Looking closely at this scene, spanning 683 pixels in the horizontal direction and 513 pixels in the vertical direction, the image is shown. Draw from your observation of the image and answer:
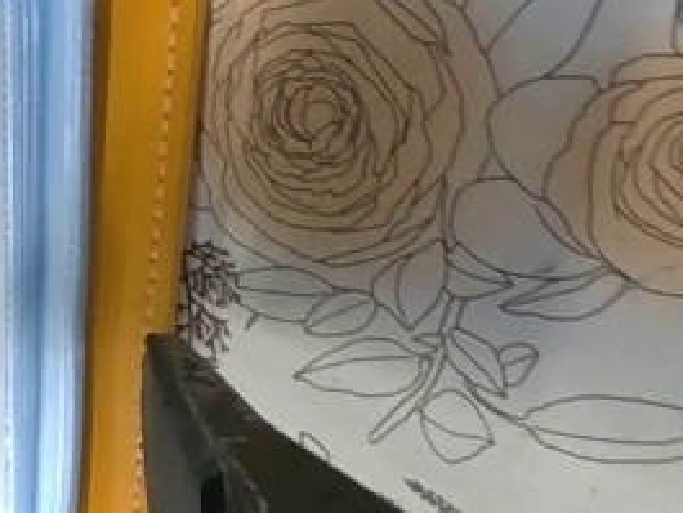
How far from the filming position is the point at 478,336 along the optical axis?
5.58 inches

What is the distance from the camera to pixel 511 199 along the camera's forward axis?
135 millimetres

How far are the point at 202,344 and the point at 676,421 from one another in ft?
0.197

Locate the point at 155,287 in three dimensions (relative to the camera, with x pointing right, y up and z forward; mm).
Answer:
(-26, -4, 155)

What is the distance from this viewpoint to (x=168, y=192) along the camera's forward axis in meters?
0.151

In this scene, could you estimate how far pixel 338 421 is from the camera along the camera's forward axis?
154 mm

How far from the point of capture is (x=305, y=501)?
0.295ft

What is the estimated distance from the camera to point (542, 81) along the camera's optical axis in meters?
0.129

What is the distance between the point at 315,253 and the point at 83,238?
0.107 feet

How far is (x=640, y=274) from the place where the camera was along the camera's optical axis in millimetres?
132

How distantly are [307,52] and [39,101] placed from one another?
37mm

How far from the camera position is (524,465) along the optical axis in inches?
5.69

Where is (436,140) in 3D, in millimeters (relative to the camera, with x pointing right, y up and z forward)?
(10, 14, 136)

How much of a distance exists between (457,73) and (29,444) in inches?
3.36

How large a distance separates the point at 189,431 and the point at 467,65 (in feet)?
0.176

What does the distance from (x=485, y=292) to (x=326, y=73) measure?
32 mm

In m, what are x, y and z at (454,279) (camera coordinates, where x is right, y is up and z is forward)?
(0.013, -0.003, 0.141)

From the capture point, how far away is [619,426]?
138mm
